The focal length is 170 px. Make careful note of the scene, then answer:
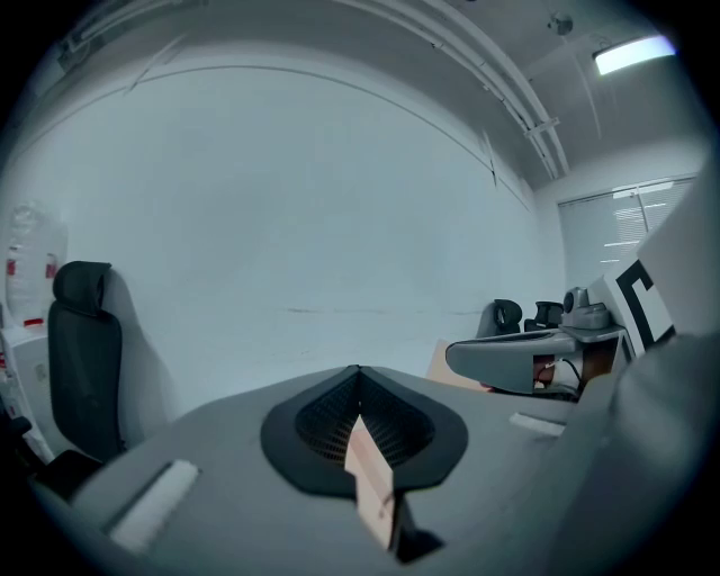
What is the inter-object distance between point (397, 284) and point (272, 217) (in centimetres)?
48.6

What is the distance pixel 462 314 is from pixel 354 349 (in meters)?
0.586

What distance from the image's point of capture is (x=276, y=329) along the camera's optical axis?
46.8 centimetres

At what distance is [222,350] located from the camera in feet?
1.314

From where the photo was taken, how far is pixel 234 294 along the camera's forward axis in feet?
1.393

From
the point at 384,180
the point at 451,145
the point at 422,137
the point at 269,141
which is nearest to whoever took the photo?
the point at 269,141

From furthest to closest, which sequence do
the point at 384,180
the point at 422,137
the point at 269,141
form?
the point at 422,137 > the point at 384,180 > the point at 269,141

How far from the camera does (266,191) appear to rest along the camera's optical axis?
0.458 m

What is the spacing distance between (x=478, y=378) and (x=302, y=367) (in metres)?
0.512

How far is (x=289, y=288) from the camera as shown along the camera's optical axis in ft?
1.600

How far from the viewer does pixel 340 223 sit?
1.807 feet

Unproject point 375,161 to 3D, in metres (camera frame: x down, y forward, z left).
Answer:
(-0.506, 0.610, -0.064)

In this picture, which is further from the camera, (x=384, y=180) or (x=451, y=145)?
(x=451, y=145)

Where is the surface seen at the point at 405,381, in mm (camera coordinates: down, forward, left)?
(54, 84, -25)

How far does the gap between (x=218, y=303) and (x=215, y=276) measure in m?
0.079

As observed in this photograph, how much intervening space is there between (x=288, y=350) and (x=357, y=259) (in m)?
0.369

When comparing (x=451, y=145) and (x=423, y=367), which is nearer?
(x=423, y=367)

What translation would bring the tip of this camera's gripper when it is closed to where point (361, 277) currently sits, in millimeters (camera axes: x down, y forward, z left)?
(-75, 466, 2)

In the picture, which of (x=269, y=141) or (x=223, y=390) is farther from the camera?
(x=269, y=141)

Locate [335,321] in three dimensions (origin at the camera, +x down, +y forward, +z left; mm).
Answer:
(122, 539, 78)

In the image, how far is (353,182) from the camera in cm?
57.2

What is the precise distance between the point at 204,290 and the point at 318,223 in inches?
16.04

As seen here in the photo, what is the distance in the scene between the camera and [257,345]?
0.443m

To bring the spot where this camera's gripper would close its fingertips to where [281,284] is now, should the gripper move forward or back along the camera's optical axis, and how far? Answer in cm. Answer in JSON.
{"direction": "forward", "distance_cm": 36.9}

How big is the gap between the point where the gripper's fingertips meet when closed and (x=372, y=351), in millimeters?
514

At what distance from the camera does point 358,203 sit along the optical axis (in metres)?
0.577

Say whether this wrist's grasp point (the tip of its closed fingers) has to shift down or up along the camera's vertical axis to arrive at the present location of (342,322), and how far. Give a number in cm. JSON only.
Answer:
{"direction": "down", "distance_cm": 7.4}
